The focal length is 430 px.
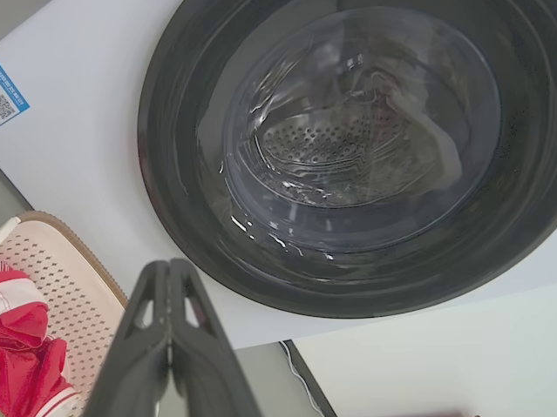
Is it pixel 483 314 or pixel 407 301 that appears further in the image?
pixel 483 314

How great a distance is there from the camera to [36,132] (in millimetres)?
530

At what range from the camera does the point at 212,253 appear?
596mm

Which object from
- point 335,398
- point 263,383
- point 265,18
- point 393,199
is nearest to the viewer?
point 265,18

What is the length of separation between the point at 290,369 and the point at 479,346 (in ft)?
1.934

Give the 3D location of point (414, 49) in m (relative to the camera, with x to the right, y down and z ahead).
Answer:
(0.142, -0.172, 0.502)

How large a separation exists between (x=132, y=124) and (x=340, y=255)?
33.1 centimetres

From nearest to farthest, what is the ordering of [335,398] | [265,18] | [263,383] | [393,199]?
[265,18] → [393,199] → [263,383] → [335,398]

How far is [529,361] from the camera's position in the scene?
1.462m

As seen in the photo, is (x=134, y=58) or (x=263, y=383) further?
(x=263, y=383)

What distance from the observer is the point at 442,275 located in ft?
1.968

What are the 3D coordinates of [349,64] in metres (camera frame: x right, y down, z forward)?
(0.077, -0.165, 0.518)

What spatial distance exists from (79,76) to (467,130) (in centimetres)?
46.0

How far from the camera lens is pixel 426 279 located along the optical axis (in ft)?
1.987

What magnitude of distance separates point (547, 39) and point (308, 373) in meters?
1.381

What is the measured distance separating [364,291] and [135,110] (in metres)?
0.387

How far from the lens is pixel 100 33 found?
17.93 inches

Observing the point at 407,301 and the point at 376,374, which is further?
the point at 376,374

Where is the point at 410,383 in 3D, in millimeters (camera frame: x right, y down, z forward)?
(438, 595, 1585)

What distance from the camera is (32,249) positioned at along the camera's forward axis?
19.38 inches

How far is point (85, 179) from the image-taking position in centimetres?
57.0

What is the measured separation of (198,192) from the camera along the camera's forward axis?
55.0 centimetres

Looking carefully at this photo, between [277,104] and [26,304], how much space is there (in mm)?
395
